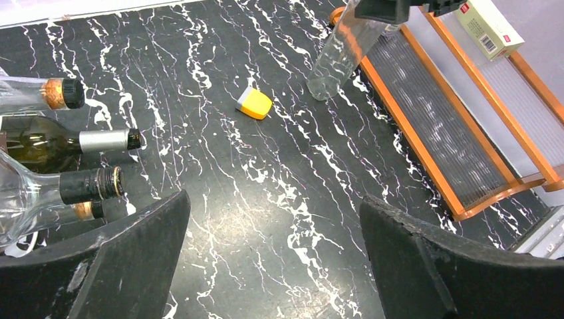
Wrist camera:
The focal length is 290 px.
sideways move to the small yellow block at (253, 102) (metres; use signs: + is left) = +0.04
camera-to-small yellow block at (253, 102) distance (metres) = 0.49
sideways alignment to the wine bottle at (30, 94) (metres; count left as positive) = +0.22
